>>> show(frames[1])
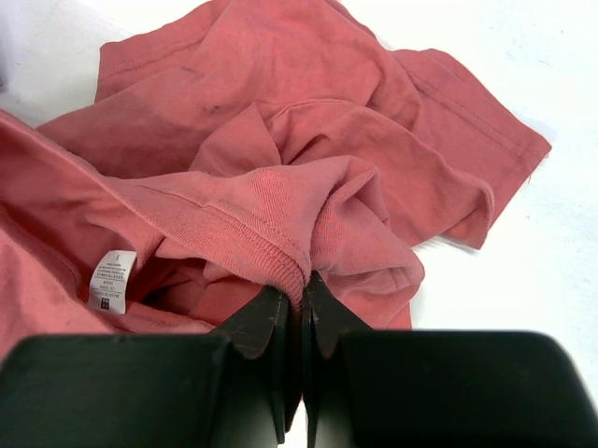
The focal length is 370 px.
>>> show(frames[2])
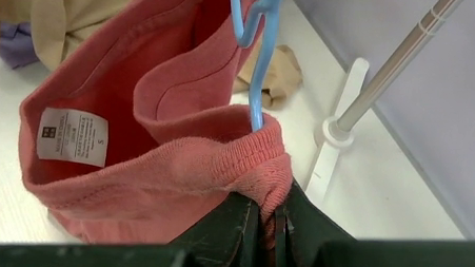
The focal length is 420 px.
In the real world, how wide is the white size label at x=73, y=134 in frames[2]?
I'd say 3.0 centimetres.
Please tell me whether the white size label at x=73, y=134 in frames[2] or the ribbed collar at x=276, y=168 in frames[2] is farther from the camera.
The white size label is further away.
